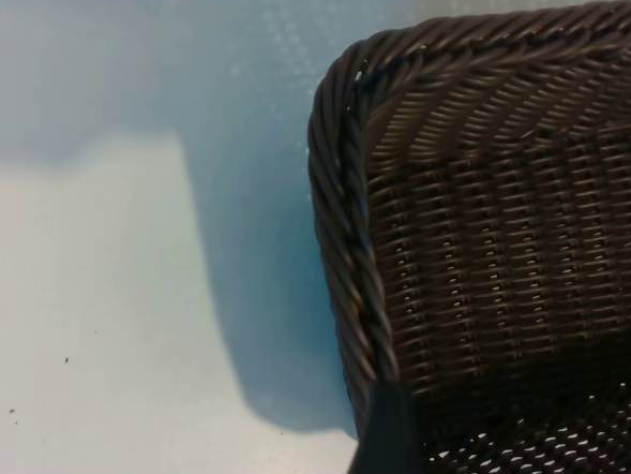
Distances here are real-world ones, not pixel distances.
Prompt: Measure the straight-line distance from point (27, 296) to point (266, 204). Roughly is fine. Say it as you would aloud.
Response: one hundred six millimetres

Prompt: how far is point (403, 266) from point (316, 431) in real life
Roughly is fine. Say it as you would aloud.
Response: eighty-nine millimetres

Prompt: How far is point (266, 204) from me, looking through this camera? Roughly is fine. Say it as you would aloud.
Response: two hundred fifty-eight millimetres

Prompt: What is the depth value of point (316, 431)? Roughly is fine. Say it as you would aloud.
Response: two hundred sixty-six millimetres

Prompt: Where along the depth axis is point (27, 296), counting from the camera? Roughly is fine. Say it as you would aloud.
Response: two hundred twenty-four millimetres

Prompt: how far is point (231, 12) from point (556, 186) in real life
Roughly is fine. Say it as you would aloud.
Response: one hundred seventy-nine millimetres

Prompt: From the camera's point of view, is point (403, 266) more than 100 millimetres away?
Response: yes

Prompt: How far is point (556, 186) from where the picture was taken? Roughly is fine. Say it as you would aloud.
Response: two hundred eighty-one millimetres

